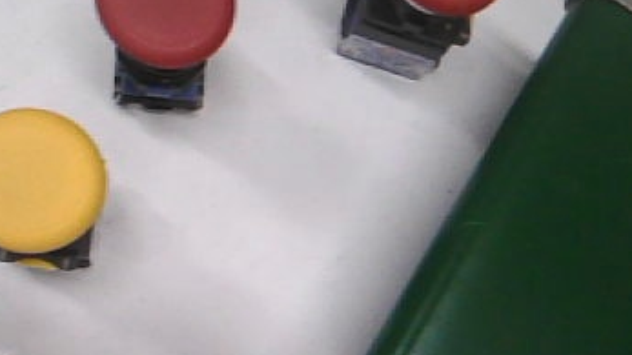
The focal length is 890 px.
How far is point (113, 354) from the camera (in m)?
0.30
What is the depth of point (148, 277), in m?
0.31
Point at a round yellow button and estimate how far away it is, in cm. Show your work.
Location: (30, 170)
Edges: (30, 110), (30, 252)
Span in the image = 252 - 110 = 142 px
Physical span ≈ 3.7 cm
Depth = focal length · physical span / span in the image = 890 · 3.7 / 142 = 23.2 cm
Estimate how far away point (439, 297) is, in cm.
25.7
